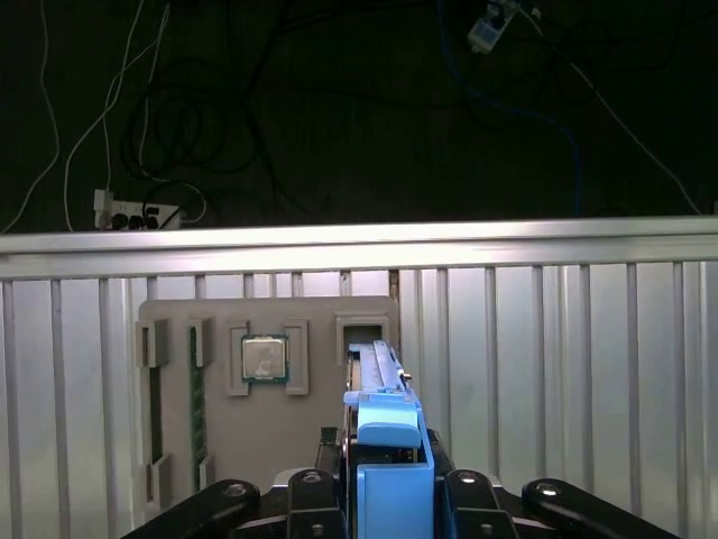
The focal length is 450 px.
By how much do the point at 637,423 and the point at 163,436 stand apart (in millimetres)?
392

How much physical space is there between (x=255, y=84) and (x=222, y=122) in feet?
0.44

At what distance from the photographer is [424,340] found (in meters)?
0.37

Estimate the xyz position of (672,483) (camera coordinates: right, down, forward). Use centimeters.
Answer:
(26.3, 17.4, 36.8)

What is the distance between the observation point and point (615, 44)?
117.6cm

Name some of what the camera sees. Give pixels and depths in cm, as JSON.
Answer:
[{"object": "processor chip", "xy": [266, 359], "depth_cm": 34.3}, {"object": "grey tray", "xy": [270, 450], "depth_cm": 35.7}]

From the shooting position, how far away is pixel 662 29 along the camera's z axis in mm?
1177

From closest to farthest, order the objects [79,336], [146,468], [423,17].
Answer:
[146,468] < [79,336] < [423,17]

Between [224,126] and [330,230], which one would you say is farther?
[224,126]

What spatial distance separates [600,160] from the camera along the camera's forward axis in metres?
1.19

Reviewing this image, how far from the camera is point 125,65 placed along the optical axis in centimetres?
118.3

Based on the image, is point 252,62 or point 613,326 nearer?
point 613,326

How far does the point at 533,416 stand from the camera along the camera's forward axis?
0.37 m

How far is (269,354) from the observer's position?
1.126 feet

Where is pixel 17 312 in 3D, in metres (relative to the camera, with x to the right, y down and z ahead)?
(-0.281, 0.031, 0.360)

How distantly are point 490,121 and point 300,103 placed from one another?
1.675ft

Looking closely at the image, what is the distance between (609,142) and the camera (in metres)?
1.19

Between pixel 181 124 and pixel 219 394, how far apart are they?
1.03 metres
